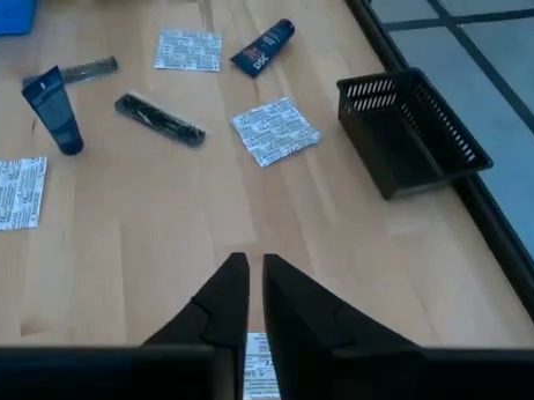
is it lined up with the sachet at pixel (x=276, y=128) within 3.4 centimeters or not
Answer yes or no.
no

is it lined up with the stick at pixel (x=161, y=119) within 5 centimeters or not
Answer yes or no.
no

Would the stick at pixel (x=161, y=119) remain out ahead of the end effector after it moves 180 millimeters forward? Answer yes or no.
yes

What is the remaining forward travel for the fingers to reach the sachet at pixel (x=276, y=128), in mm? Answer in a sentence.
The axial distance from the jaws to the sachet at pixel (x=276, y=128) is 378 millimeters.

